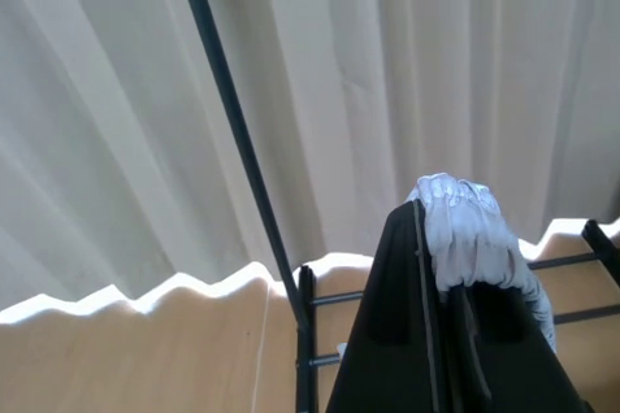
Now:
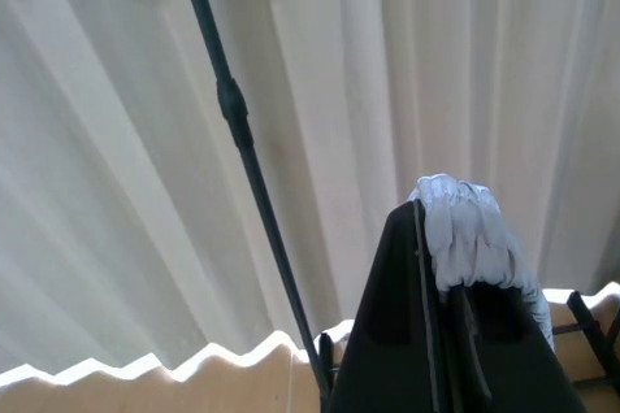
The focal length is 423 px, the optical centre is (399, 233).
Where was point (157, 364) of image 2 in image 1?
[118, 297]
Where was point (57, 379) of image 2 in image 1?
[2, 317]
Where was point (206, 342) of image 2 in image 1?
[173, 270]
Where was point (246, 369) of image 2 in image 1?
[216, 300]
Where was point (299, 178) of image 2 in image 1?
[268, 51]
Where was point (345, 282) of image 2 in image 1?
[327, 199]
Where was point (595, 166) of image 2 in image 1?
[619, 44]
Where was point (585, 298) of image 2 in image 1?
[602, 226]
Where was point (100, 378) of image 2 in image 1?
[52, 316]
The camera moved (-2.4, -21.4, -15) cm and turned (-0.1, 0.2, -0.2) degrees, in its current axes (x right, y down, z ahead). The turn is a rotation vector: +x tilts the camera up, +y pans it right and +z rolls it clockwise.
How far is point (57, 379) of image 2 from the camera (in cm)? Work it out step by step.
Same point in image 1: (2, 317)
Lens distortion: too large to triangulate
Estimated depth ≈ 120.6 cm
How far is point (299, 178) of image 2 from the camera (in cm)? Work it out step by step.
Same point in image 1: (268, 51)
Lens distortion: small
Corrected for the turn = (268, 51) rotated by (0.1, -0.2, 0.2) degrees = (267, 49)
Disparity in y = 49 - 178 = -129 px
Pixels from centre = 49 - 233 = -184 px
Depth = (focal length * move down - pixels from centre * move ahead) / disparity = (423 * (-21.4) - (-184) * (-15)) / (-129) = (-9052.2 - 2760) / (-129) = -11812.2 / (-129) = 91.6 cm
